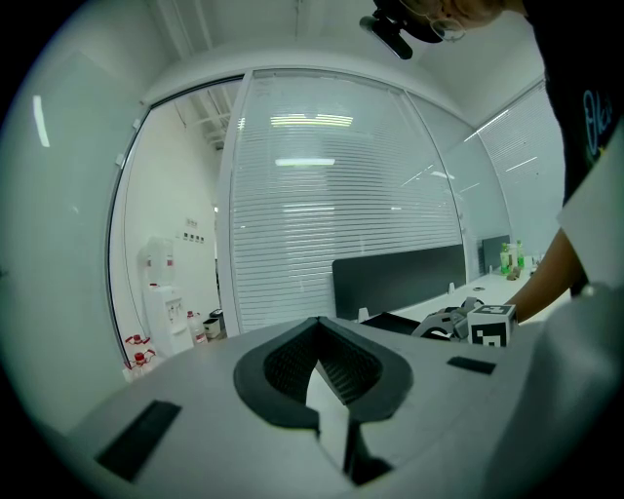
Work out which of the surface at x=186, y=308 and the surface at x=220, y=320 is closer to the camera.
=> the surface at x=186, y=308
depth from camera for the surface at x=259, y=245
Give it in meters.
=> Maybe 0.5 metres.
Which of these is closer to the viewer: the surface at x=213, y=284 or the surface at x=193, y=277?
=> Looks like the surface at x=193, y=277.
